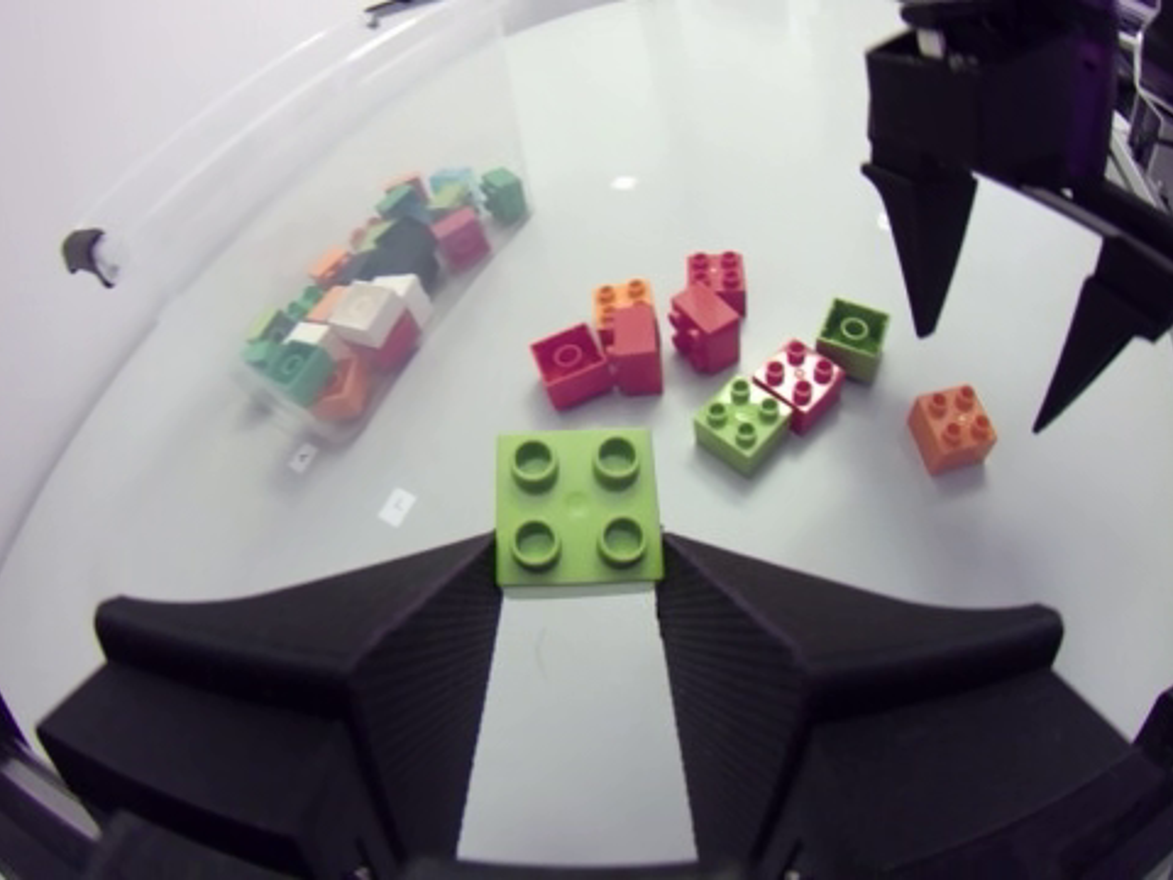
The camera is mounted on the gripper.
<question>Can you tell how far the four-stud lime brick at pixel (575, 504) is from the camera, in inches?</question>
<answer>4.0 in.</answer>
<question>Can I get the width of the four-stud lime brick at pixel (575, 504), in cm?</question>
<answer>3.0 cm.</answer>
